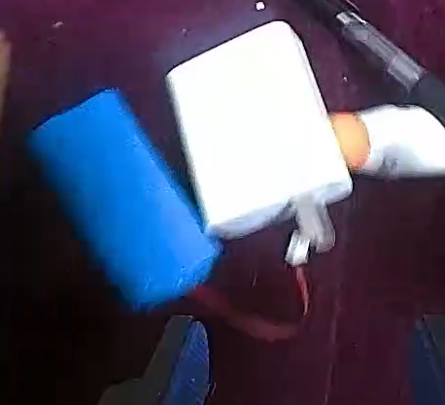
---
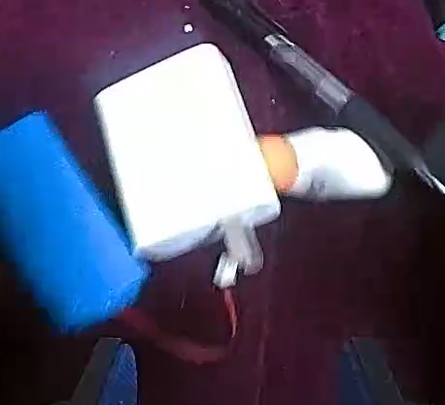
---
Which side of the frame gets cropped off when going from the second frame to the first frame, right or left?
right
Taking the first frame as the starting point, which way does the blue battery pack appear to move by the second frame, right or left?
left
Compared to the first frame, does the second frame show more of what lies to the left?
no
